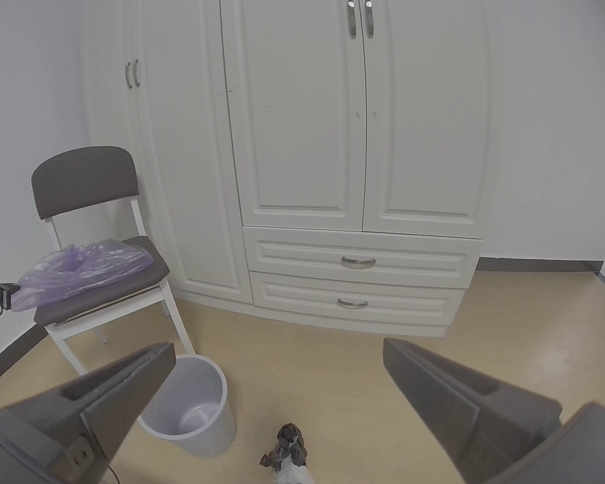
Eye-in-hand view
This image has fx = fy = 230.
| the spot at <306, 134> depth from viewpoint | 0.60 m |
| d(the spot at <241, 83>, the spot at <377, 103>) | 0.39 m |
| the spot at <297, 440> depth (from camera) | 0.41 m |
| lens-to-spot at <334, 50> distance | 0.48 m |
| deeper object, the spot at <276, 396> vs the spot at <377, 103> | the spot at <276, 396> |
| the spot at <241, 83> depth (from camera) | 0.55 m |
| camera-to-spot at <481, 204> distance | 0.58 m |
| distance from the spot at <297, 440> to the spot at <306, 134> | 0.76 m |
